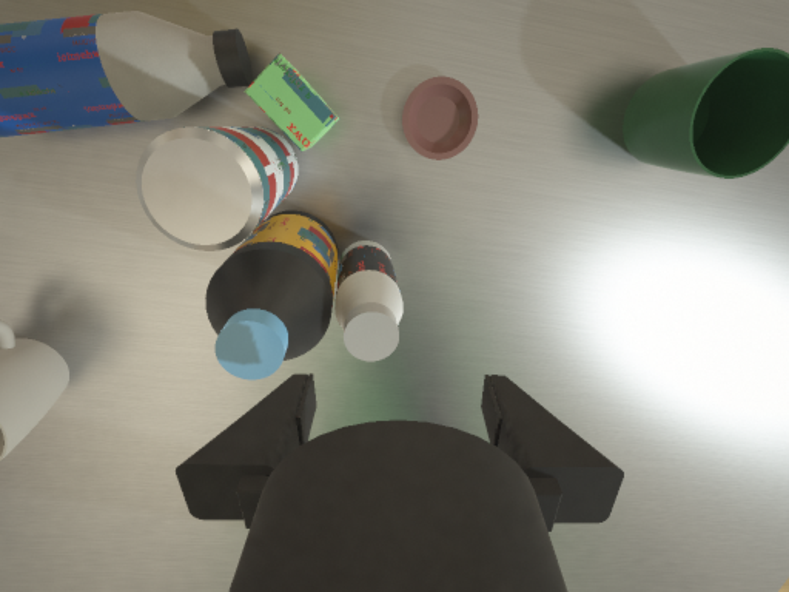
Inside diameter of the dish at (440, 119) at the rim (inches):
1.8
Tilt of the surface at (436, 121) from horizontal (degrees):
0
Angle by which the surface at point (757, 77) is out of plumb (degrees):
2
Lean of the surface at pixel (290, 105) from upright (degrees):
90
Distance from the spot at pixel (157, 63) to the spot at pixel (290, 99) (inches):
3.0
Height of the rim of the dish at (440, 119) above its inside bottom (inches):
0.3
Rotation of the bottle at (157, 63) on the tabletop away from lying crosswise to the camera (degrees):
6
